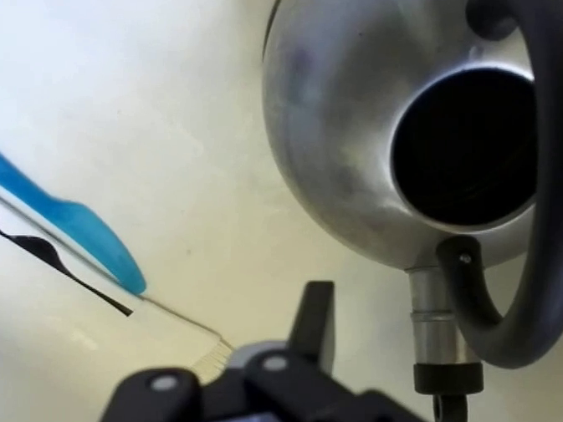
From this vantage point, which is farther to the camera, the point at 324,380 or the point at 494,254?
the point at 494,254

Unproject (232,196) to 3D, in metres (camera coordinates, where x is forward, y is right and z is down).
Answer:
(0.406, -0.030, -0.009)

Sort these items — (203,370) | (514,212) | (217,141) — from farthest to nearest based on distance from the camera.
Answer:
(203,370), (217,141), (514,212)

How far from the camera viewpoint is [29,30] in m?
0.361

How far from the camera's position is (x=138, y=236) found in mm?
418

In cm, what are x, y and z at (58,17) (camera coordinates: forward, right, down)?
(35.8, -11.7, -10.3)

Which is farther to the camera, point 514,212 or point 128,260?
point 128,260

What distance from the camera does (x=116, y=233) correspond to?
0.416 meters

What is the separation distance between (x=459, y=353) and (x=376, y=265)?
0.464 ft

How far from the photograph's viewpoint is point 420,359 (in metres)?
0.302

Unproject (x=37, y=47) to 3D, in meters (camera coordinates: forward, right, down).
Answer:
(0.365, -0.130, -0.088)

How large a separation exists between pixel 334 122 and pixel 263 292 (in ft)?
0.619

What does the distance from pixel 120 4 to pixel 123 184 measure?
10.6cm

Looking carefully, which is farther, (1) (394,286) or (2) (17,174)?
(1) (394,286)

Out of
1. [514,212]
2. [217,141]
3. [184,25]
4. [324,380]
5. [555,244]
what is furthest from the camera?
[217,141]

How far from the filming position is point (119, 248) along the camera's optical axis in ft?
1.379

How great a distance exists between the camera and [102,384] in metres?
0.459

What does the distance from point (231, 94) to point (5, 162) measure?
138 mm

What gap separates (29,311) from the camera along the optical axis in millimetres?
434

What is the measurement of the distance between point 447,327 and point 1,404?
282 millimetres

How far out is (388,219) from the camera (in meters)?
0.286

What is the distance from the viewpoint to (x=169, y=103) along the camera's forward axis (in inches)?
14.94
